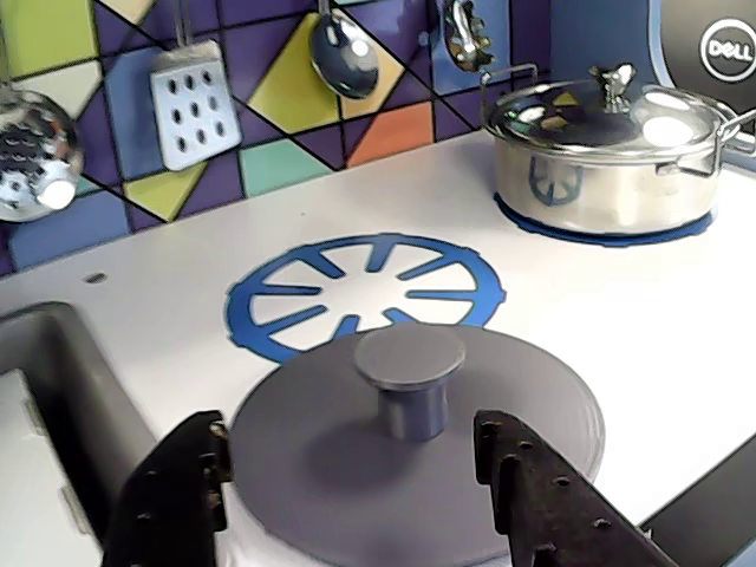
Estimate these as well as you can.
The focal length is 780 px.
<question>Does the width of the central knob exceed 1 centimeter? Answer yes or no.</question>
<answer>yes</answer>
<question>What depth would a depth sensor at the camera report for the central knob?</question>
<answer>Close to 17.9 centimeters.</answer>
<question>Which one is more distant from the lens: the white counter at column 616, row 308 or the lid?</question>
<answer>Farther: the white counter</answer>
